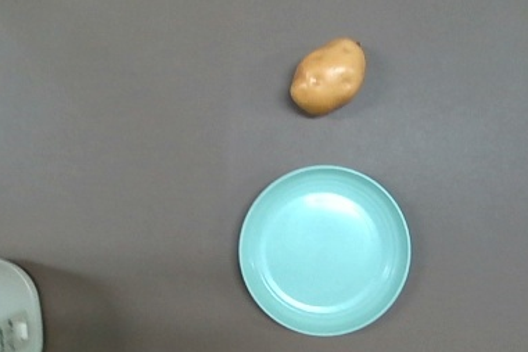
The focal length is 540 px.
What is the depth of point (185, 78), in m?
0.628
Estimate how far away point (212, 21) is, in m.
0.623
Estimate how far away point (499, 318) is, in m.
0.644
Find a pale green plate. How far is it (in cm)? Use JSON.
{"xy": [323, 240], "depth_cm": 63.1}
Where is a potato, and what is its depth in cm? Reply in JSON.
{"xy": [329, 75], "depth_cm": 57.4}
